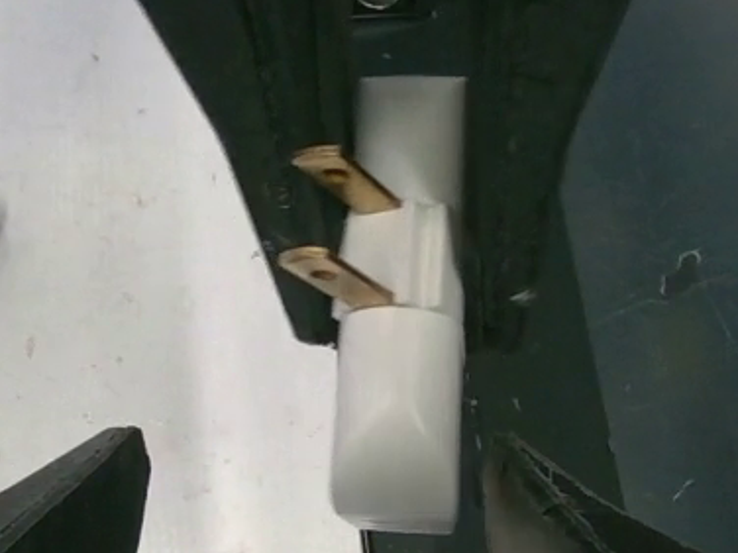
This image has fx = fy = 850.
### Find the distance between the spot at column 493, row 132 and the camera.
10cm

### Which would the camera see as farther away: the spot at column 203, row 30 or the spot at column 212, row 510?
The spot at column 212, row 510

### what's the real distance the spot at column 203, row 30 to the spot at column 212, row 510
35cm

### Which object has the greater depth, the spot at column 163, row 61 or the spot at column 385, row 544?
The spot at column 163, row 61

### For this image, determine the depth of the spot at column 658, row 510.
43cm

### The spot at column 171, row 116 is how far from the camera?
48cm

